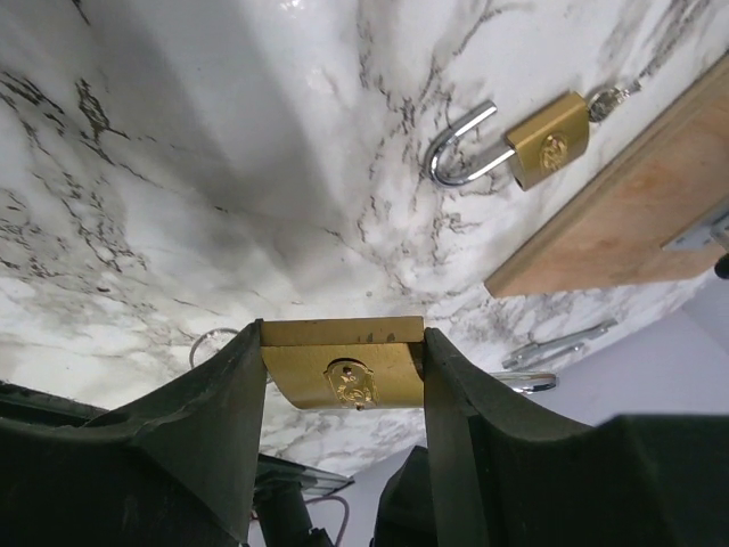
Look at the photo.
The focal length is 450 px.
- Which of these is closer to the viewer: the spot at pixel (182, 196) or the spot at pixel (445, 239)?
- The spot at pixel (182, 196).
- Less than 20 cm from the camera: is that where the spot at pixel (221, 170) is? (yes/no)
- Yes.
- Is the distance from the camera to the spot at pixel (97, 313) smaller than the distance from the camera to the spot at pixel (195, 80)? (yes/no)
- No.
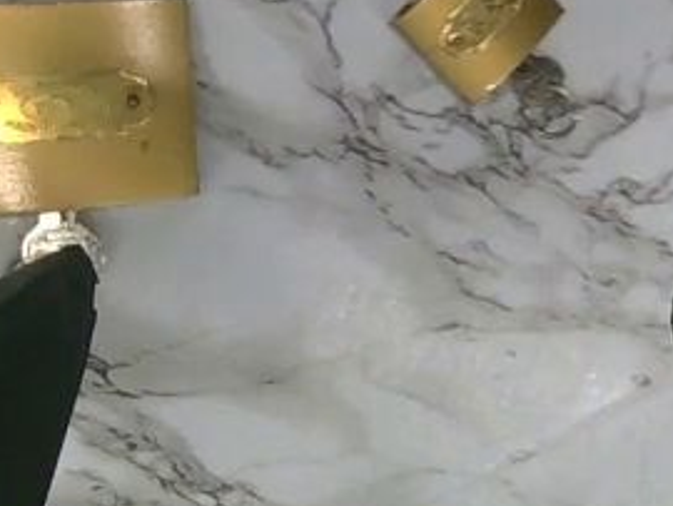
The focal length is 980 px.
- Which of these is closer to the viewer: the spot at pixel (193, 145) or the spot at pixel (322, 499)?
- The spot at pixel (193, 145).
- Less than 10 cm from the camera: is that where the spot at pixel (113, 185) is? (yes/no)
- No.
